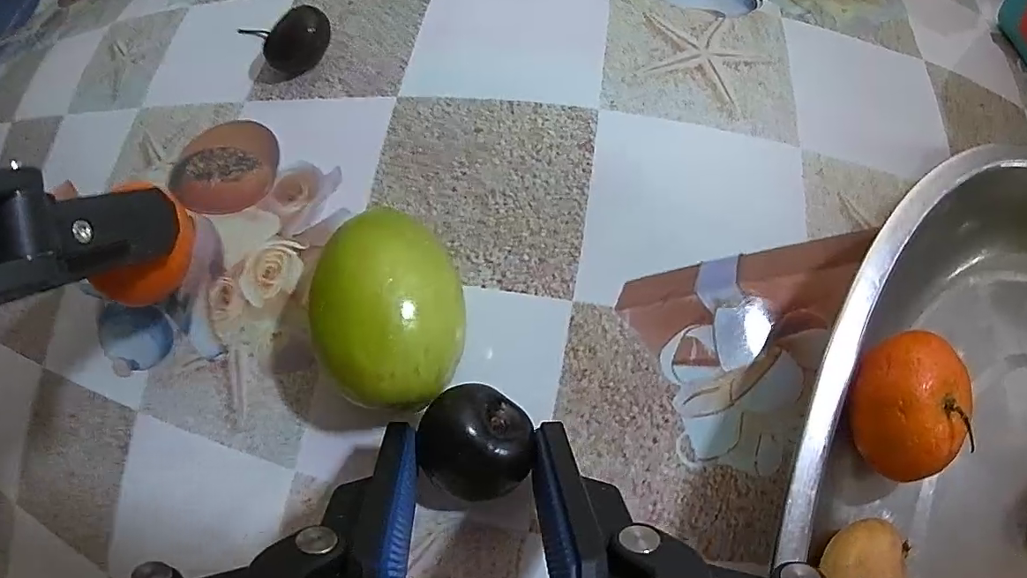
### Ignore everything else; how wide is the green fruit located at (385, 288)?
About 3.6 centimetres.

